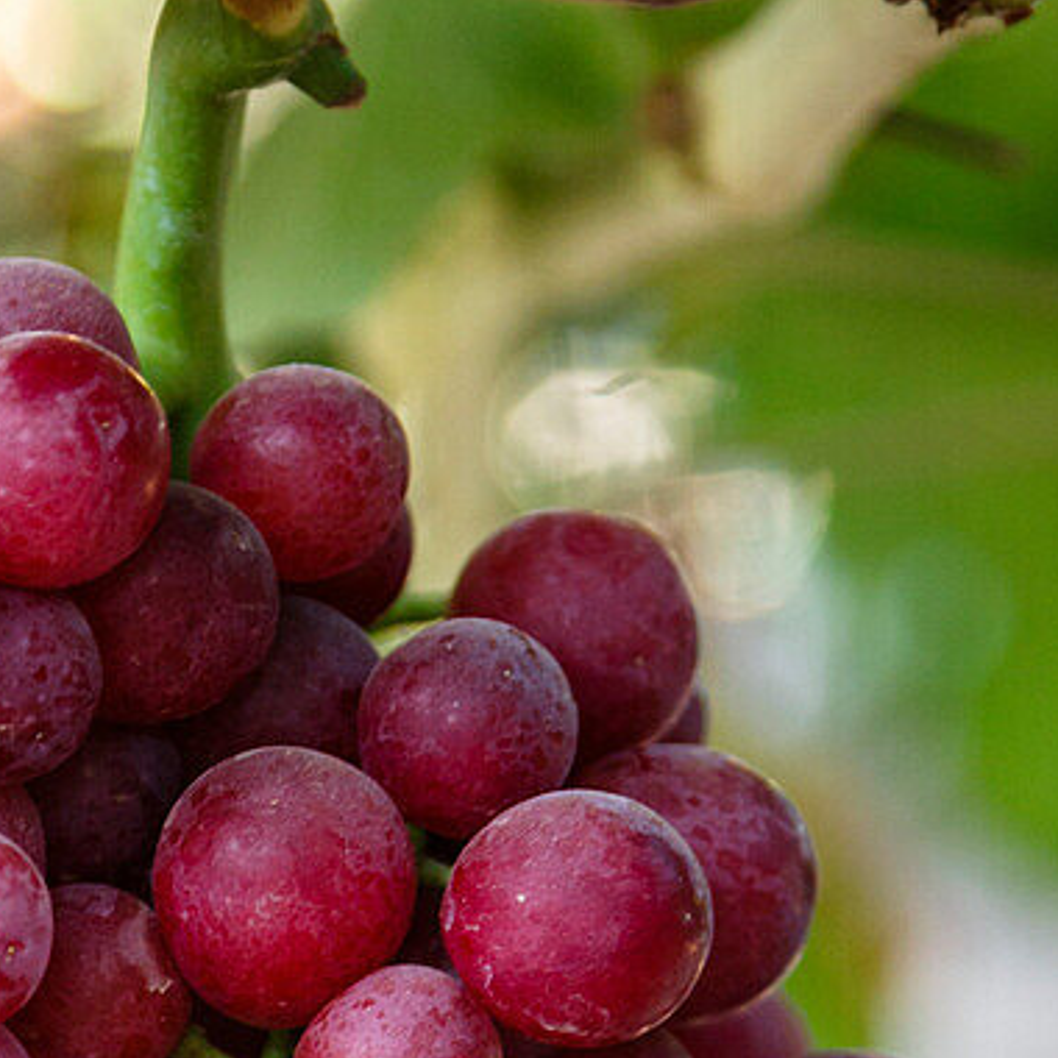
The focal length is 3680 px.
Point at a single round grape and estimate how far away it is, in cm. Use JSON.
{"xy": [282, 881], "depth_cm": 28.1}
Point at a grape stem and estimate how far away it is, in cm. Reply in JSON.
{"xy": [201, 165], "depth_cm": 30.0}
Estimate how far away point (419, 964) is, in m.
0.293
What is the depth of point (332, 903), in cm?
28.3
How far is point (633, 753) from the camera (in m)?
0.318
